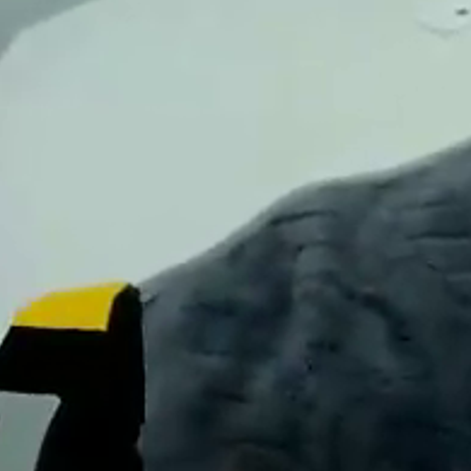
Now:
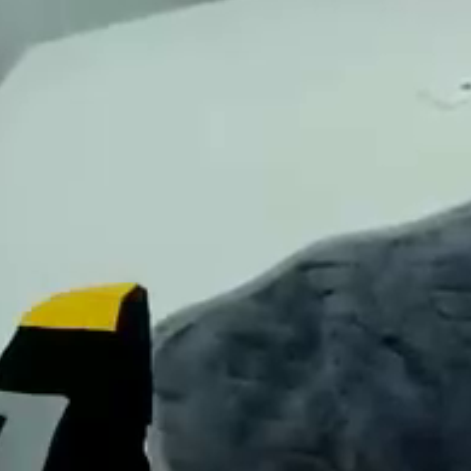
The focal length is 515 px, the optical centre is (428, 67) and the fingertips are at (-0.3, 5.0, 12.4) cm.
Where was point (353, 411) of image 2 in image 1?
[327, 390]
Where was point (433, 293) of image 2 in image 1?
[423, 241]
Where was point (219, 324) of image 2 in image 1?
[185, 291]
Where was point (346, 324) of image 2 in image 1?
[321, 284]
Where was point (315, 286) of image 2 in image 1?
[289, 241]
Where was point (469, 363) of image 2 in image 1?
[465, 325]
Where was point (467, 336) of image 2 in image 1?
[462, 292]
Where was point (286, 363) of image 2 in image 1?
[254, 333]
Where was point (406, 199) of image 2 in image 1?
[405, 137]
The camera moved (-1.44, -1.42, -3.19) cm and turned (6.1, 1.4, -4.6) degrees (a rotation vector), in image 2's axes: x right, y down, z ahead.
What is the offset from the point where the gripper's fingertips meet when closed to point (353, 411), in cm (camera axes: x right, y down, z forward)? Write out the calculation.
Same point in image 1: (327, 390)
Lens distortion: too large to triangulate
Estimated depth ≈ 14.7 cm
Right of the camera ≈ -2.6 cm
Down from the camera ≈ 11.8 cm
Offset = (right, down, depth) - fingertips = (-2.6, 11.8, 14.7) - (-0.3, 5.0, 12.4) = (-2.3, 6.8, 2.3) cm
If I closed now, would that point be between the fingertips? no
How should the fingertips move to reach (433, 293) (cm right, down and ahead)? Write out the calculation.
Same point in image 1: (423, 241)
Lens distortion: significant, but it mostly cancels in the depth
Corrected for the turn = (423, 241) rotated by (-6.1, -1.4, 4.6) degrees = (393, 303)
Parallax in x = 393 - 433 = -40 px
Pixels from centre = 393 - 428 = -35 px
Depth = (focal length · move right - pixels from centre · move ahead) / parallax = (515 · (-1.44) - (-35) · (-3.19)) / (-40) = (-741.6 - 111.65) / (-40) = -853.25 / (-40) = 21.3 cm
Right of the camera ≈ 0.2 cm
Down from the camera ≈ 10.1 cm
Offset = (right, down, depth) - fingertips = (0.2, 10.1, 21.3) - (-0.3, 5.0, 12.4) = (0.5, 5.1, 8.9) cm
If I closed now, would that point be between the fingertips? no
